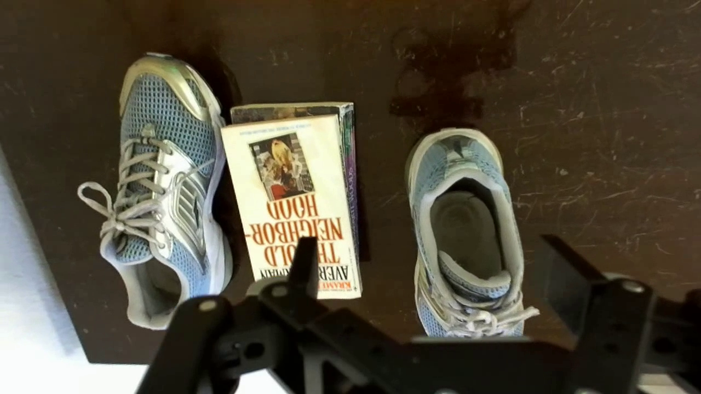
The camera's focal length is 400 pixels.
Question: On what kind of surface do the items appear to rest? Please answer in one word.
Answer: Table

Question: From where this photo was taken, how far away is the books at (x=295, y=219) in cm? No need to be exact. Answer in a sentence.
Answer: The books at (x=295, y=219) lie at roughly 39 cm from the camera.

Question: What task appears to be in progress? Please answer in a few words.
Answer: Possibly picking up or arranging footwear

Question: closer one? the surface at (x=300, y=290) / the surface at (x=264, y=193)
Answer in a sentence.
Answer: In this photo, of the surface at (x=300, y=290) and the surface at (x=264, y=193), the one closer to the camera is the surface at (x=300, y=290).

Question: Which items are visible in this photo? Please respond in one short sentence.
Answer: Two athletic shoes and two stacked paperback books are visible, along with parts of a black gripper.

Question: Is the surface at (x=630, y=51) at less than 71 cm from the camera?
Answer: Yep

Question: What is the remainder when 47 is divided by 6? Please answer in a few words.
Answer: The remainder is five.

